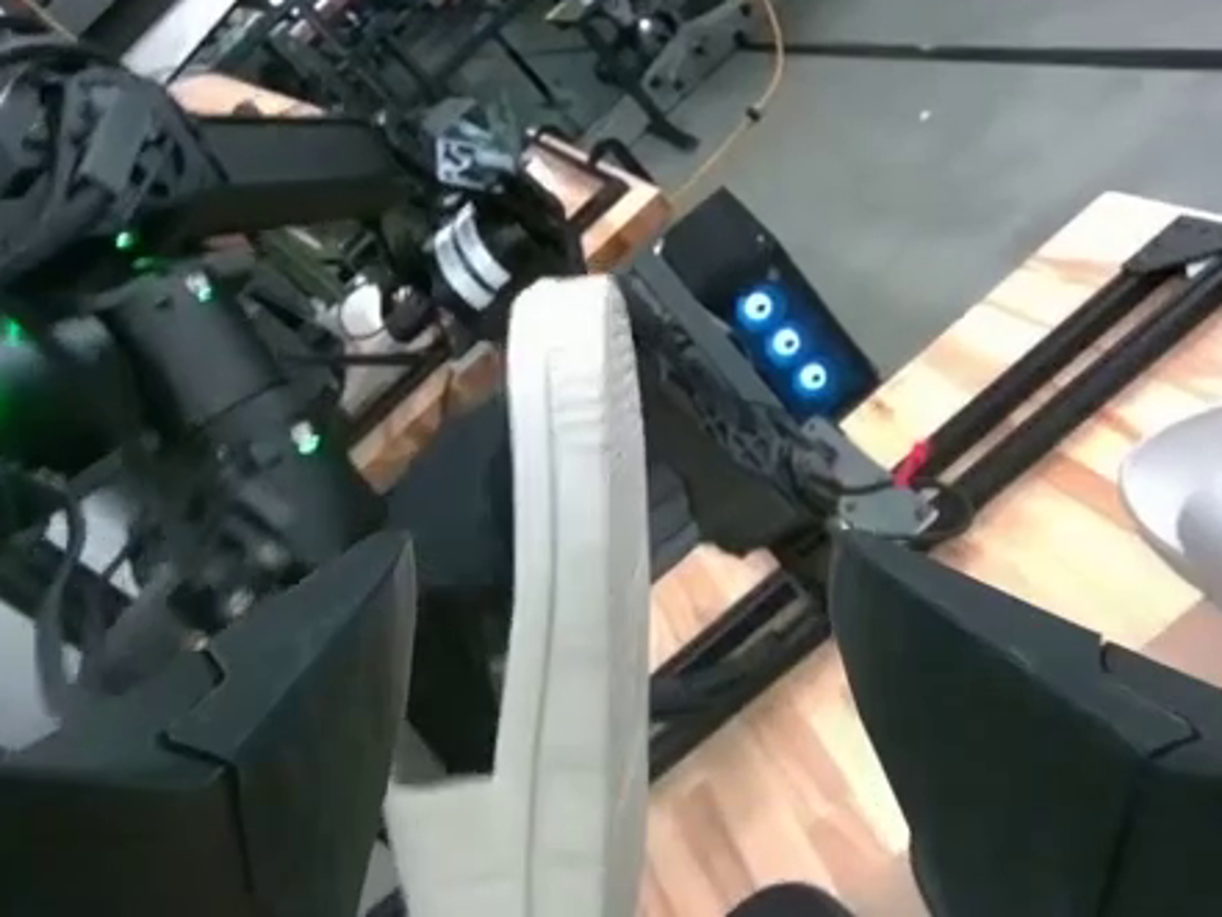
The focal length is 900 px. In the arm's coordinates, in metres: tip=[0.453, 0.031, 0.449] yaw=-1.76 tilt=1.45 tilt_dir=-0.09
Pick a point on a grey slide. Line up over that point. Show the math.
Grey slide: pixel (572, 558)
Where the gripper would land: below the image
Offset right in the image ≈ -0.051 m
Offset up in the image ≈ 0.085 m
Image right, in the arm's axes = (cos(yaw), sin(yaw)) = (cos(-1.76), sin(-1.76)) = (-0.188, -0.982)
Image up, in the arm's axes = (-sin(yaw), cos(yaw)) = (0.982, -0.188)
Move = offset right · image right + offset up · image up = -0.051 · (-0.188, -0.982) + 0.085 · (0.982, -0.188) = (0.093, 0.034) m
Goal = tip + move = (0.453, 0.031) + (0.093, 0.034) = (0.546, 0.065) m
Length of the move = √(0.093² + 0.034²) = 0.099 m
Lined up already (within 0.02 m)? 0.099 ≥ 0.02, so no
